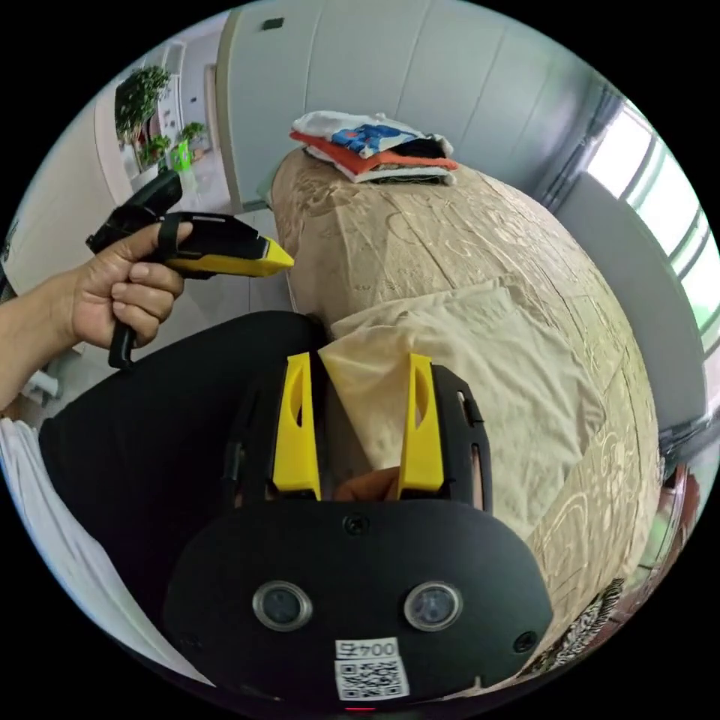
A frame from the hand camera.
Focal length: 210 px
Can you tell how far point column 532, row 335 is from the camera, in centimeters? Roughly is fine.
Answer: about 30 centimetres
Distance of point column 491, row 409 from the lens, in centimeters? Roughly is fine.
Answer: about 23 centimetres
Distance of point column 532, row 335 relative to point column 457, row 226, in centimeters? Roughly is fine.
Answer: about 32 centimetres
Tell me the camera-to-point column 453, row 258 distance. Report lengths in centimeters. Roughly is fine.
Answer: about 35 centimetres
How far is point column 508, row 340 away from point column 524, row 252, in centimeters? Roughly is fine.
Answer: about 43 centimetres
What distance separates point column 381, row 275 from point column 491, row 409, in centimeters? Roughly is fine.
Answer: about 23 centimetres
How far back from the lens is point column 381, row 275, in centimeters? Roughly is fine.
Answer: about 29 centimetres
